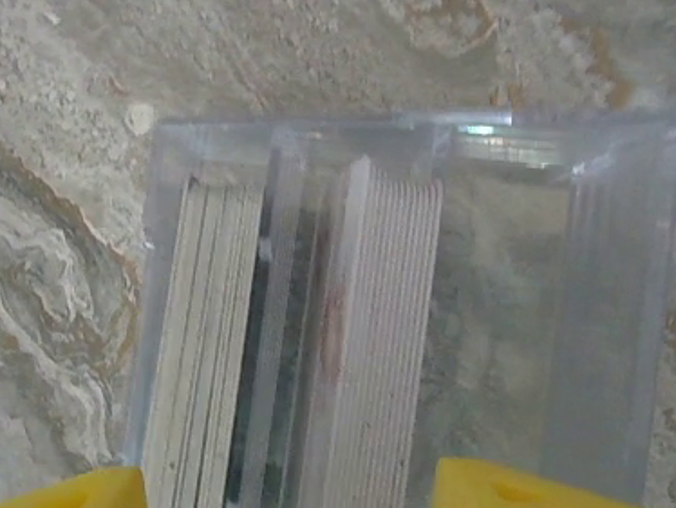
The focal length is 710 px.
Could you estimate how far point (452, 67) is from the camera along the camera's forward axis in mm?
173

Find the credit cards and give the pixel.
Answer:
(380,391)

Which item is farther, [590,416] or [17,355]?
[17,355]

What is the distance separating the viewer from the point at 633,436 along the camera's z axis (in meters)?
0.154

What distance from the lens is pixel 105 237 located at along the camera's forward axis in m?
0.209

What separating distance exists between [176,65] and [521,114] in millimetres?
100

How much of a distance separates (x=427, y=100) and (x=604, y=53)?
41mm

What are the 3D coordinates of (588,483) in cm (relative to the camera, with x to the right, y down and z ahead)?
(5.3, 4.9, 15.7)

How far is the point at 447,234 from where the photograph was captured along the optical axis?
6.76 inches

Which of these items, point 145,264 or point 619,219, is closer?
point 619,219

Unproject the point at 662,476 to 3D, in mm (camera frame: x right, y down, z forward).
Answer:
(67, 46, 152)

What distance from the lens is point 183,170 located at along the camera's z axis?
0.200m

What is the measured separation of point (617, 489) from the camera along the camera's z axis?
155 millimetres

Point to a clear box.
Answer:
(615, 337)

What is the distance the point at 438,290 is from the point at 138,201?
9.3cm

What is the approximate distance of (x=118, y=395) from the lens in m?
0.204

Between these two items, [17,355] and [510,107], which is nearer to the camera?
[510,107]

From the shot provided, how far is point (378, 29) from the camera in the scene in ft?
0.594

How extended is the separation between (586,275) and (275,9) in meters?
0.107
